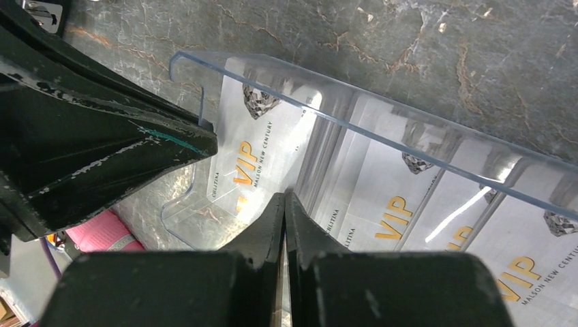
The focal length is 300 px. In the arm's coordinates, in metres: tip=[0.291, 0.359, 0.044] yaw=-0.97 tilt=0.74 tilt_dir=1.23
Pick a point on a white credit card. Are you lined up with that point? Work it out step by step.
White credit card: pixel (257, 160)
Going straight down, the gripper lands at: (312, 178)
Error right in the picture ≈ -0.019 m
Error up in the picture ≈ 0.017 m
Picture right, in the arm's axes = (cos(yaw), sin(yaw)) = (cos(-0.97), sin(-0.97)) = (0.565, -0.825)
Picture up, in the arm's axes = (-sin(yaw), cos(yaw)) = (0.825, 0.565)
Move = error right × picture right + error up × picture up = -0.019 × (0.565, -0.825) + 0.017 × (0.825, 0.565) = (0.003, 0.025) m
Target = tip + move = (0.291, 0.359) + (0.003, 0.025) = (0.294, 0.384) m
Length of the move = √(0.003² + 0.025²) = 0.025 m
Lined up (within 0.02 m)? 0.025 ≥ 0.02, so no
